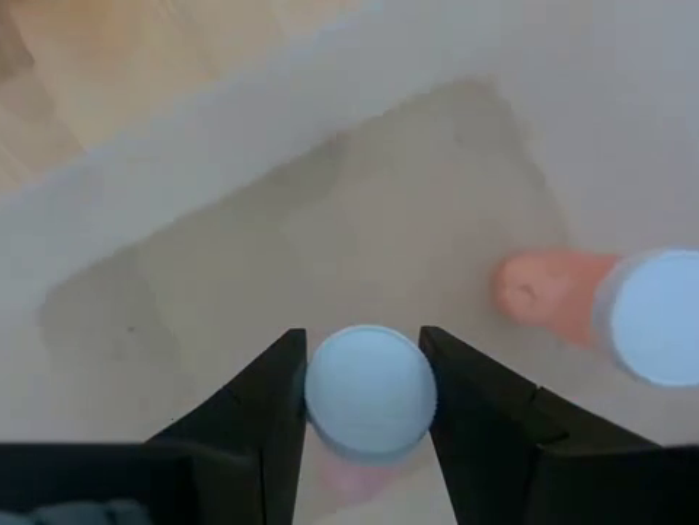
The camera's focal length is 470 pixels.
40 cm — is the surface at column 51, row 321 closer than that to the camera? yes
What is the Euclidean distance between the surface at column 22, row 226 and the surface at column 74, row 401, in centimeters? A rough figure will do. 6
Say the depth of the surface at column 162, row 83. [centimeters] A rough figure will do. 14
